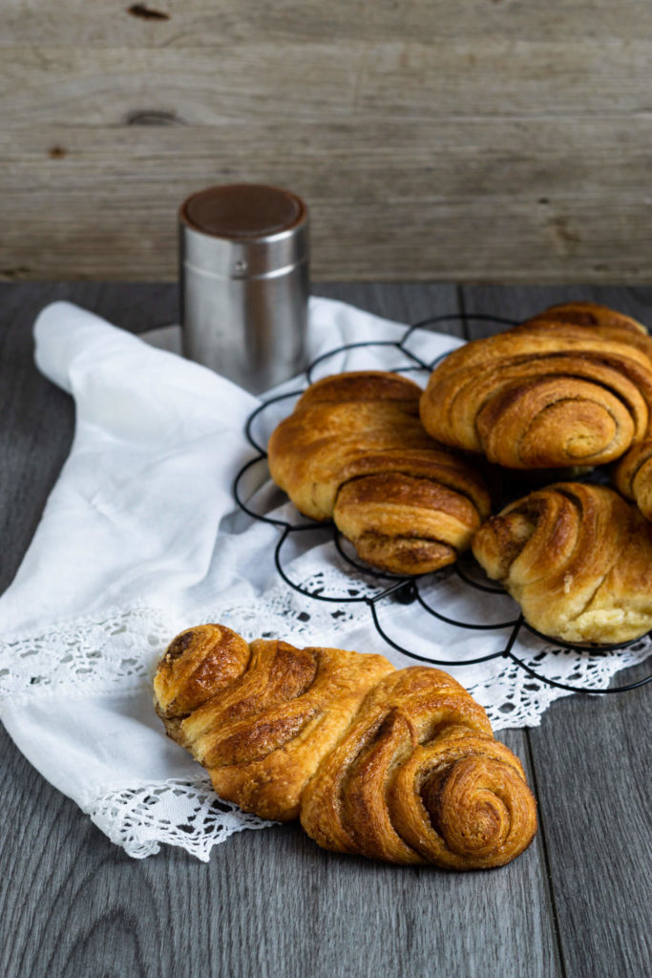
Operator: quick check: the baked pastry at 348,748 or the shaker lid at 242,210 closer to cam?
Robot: The baked pastry.
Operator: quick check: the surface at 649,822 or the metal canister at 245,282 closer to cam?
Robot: The surface at 649,822.
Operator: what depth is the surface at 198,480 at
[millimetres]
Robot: 697 mm.
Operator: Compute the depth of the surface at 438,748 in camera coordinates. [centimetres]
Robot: 55.3 cm.
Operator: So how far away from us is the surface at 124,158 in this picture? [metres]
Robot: 0.900 m.
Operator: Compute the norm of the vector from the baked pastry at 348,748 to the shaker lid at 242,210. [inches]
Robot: 12.0 in.
